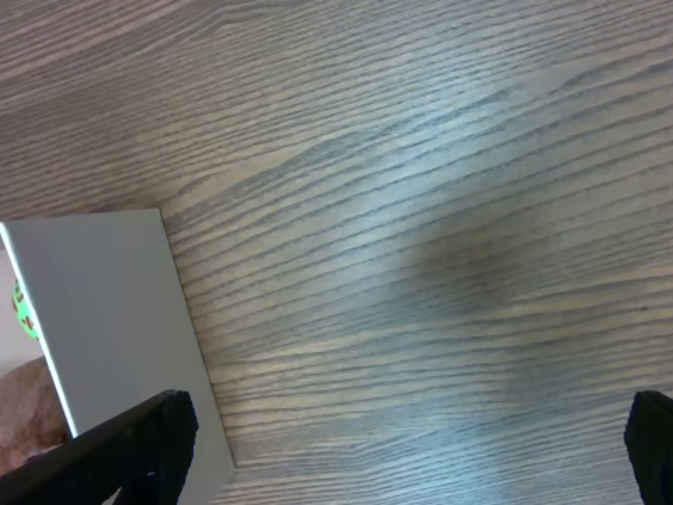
**Would the box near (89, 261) remain out ahead of the end effector after it moves 29 centimetres forward?**
no

**Say whether the arm needs to shift left or right to align with the box.**
left

